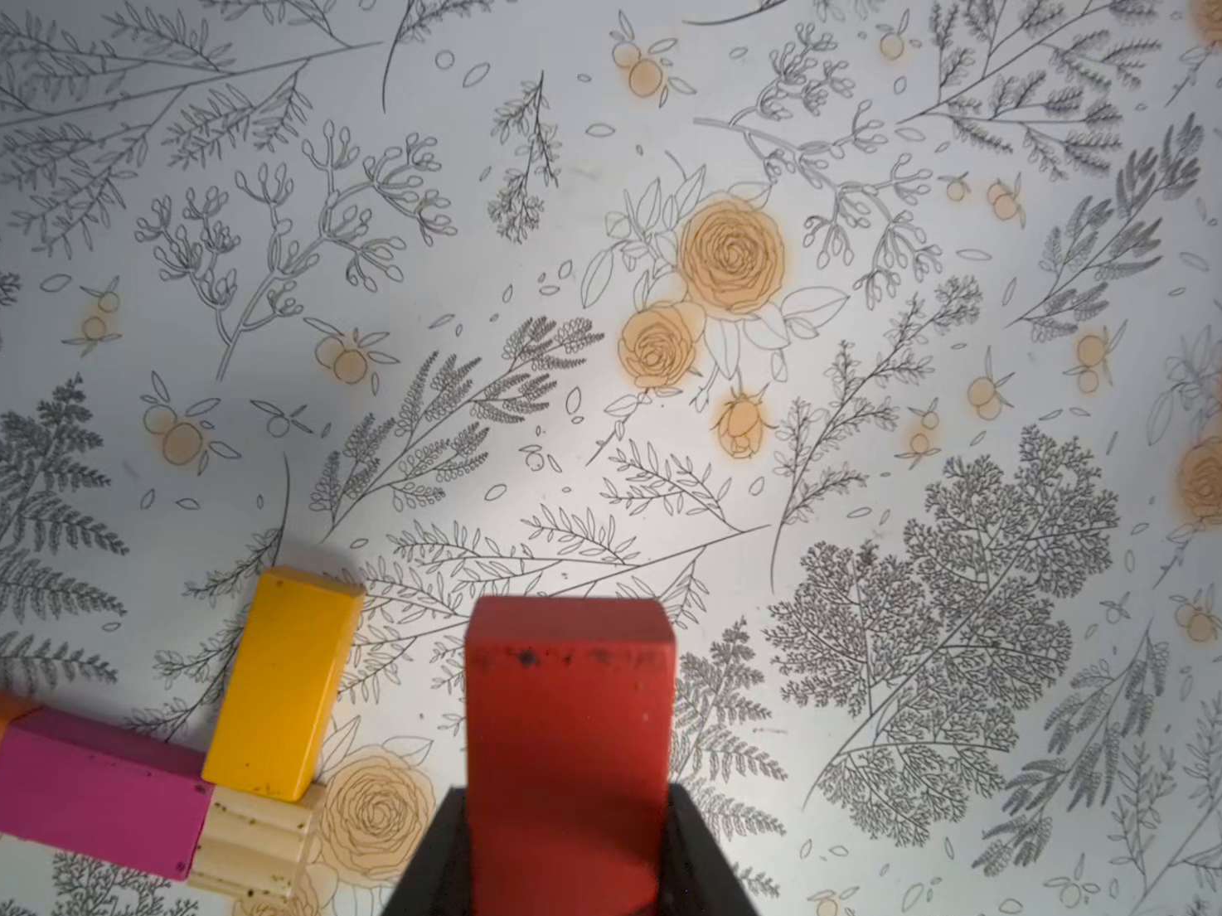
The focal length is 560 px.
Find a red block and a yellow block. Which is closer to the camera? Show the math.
Red block: at (567, 732), depth ≈ 8.1 cm
Yellow block: at (283, 680), depth ≈ 16.8 cm
Depths: 8.1 < 16.8
Closer: red block
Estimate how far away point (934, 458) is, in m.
0.20
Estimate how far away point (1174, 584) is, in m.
0.21
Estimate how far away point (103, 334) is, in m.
0.18
